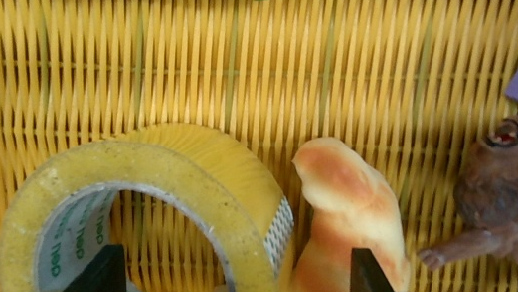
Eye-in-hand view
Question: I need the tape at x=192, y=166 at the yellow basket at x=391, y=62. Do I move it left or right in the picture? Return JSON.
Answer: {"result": "right"}

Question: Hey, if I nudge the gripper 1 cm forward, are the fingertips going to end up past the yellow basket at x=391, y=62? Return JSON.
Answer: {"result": false}

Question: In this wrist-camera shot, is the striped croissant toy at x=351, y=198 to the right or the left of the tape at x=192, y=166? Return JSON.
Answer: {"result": "right"}

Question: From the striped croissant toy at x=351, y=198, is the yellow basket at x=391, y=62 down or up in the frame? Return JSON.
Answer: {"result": "up"}

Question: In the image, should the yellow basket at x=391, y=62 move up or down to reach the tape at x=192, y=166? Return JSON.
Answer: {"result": "down"}

